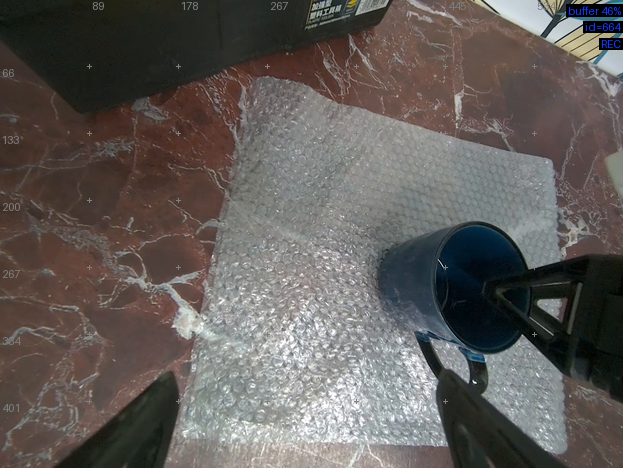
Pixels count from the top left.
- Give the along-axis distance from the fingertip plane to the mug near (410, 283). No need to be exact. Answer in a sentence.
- The approach-axis offset between the TCP and the mug near (410, 283) is 113 mm.
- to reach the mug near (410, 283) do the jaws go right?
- yes
